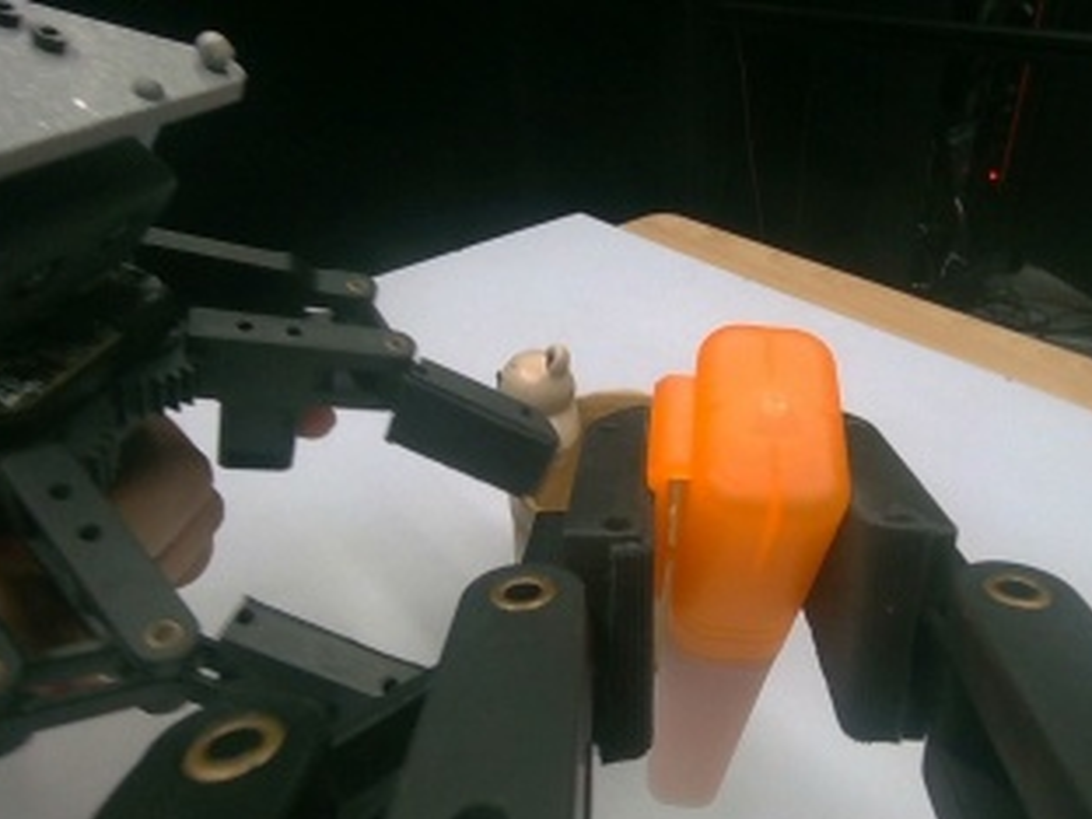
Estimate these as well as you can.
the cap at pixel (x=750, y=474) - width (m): 0.021
